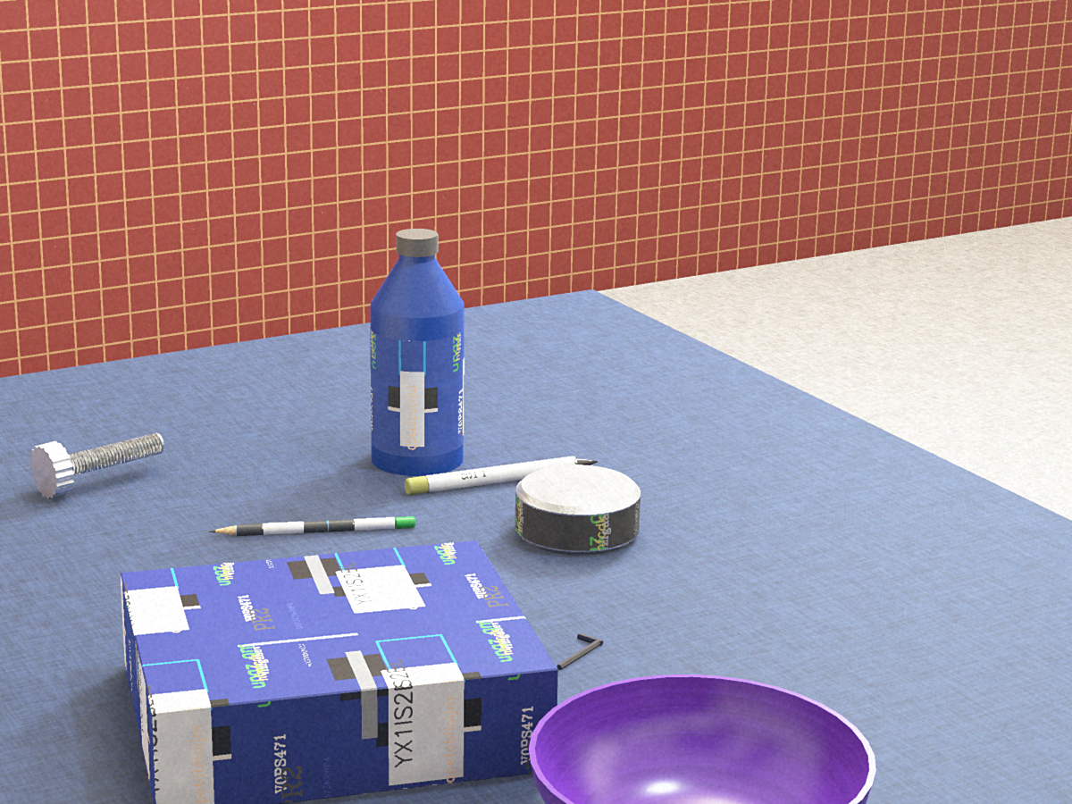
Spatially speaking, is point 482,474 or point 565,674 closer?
point 565,674

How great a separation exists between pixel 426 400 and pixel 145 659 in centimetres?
45.0

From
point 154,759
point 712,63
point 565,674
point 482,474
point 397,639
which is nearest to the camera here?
point 154,759

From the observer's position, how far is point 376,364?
1560 mm

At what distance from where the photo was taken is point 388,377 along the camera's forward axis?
1.554 metres

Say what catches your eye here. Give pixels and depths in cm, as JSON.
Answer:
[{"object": "bolt", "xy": [63, 467], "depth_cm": 150.4}, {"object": "bottle", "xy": [416, 364], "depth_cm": 154.4}]

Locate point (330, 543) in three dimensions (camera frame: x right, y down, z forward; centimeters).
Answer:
(-13.8, 9.5, 145.2)

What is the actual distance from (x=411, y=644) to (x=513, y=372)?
0.654 metres

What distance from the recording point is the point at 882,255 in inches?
204.69

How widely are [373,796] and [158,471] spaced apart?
50.2 cm

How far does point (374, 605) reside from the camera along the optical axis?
1215mm

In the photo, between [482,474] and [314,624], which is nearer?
[314,624]

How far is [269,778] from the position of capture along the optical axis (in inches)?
44.06

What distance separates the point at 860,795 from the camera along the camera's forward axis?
3.392ft

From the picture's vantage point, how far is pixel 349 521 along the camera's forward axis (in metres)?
1.470

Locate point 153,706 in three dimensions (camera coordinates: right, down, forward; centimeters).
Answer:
(-19.4, 15.4, 109.6)

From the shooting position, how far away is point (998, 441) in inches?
157.05

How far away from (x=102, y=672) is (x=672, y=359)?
2.329ft
